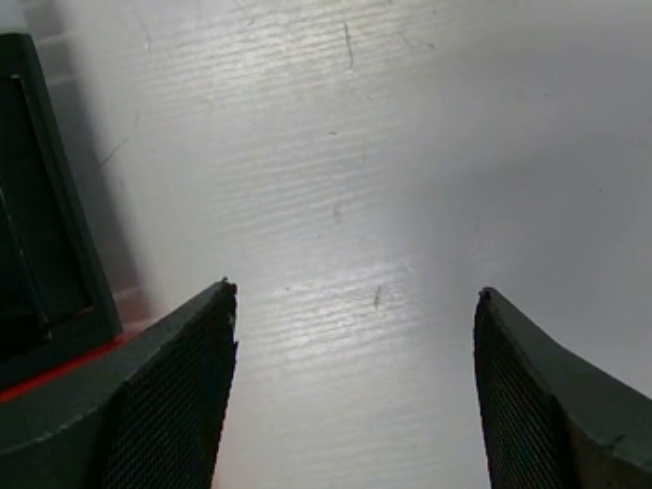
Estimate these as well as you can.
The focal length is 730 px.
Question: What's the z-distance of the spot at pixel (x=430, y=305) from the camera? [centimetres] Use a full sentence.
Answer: From the lens, the spot at pixel (x=430, y=305) is about 30.1 centimetres away.

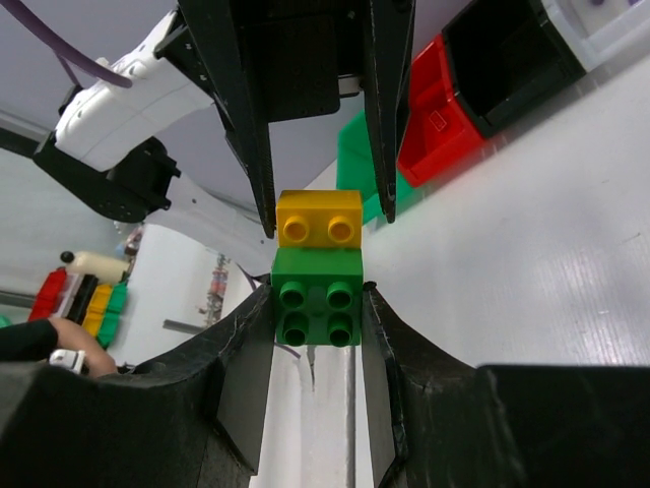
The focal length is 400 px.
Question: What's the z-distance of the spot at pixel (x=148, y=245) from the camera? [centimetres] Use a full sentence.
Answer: From the lens, the spot at pixel (x=148, y=245) is about 261.0 centimetres away.

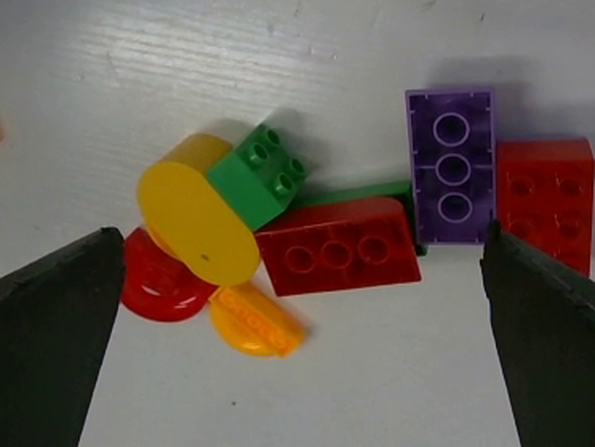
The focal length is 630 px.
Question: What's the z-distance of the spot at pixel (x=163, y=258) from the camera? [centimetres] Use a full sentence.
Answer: From the lens, the spot at pixel (x=163, y=258) is about 30.8 centimetres away.

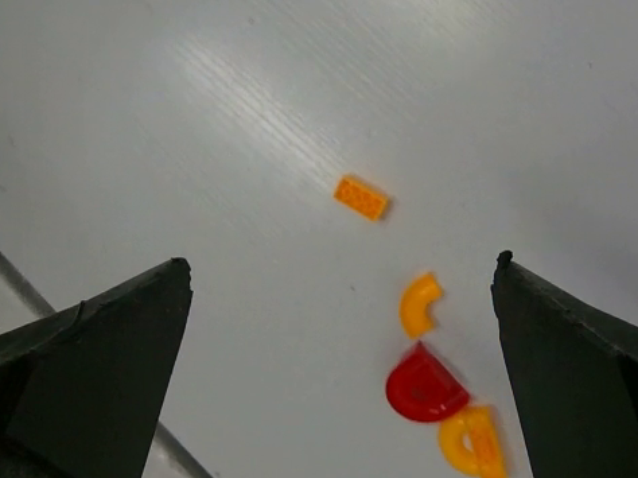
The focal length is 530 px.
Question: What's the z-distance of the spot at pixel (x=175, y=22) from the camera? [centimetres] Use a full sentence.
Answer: From the lens, the spot at pixel (x=175, y=22) is about 35.3 centimetres away.

